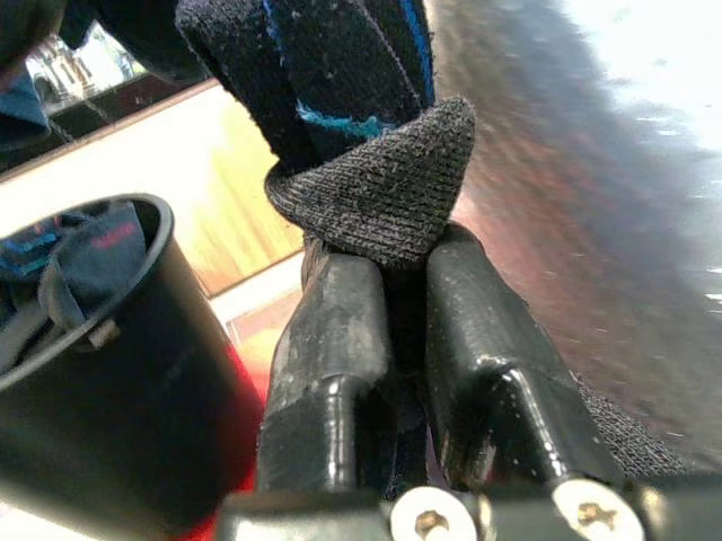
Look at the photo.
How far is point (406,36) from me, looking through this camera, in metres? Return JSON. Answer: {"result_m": 0.074}
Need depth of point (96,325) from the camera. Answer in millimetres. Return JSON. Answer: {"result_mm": 313}
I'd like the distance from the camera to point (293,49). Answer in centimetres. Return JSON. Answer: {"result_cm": 6.9}
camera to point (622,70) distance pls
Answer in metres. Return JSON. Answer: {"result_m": 0.098}
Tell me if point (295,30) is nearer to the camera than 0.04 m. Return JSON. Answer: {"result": false}
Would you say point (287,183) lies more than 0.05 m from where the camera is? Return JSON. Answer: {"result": true}
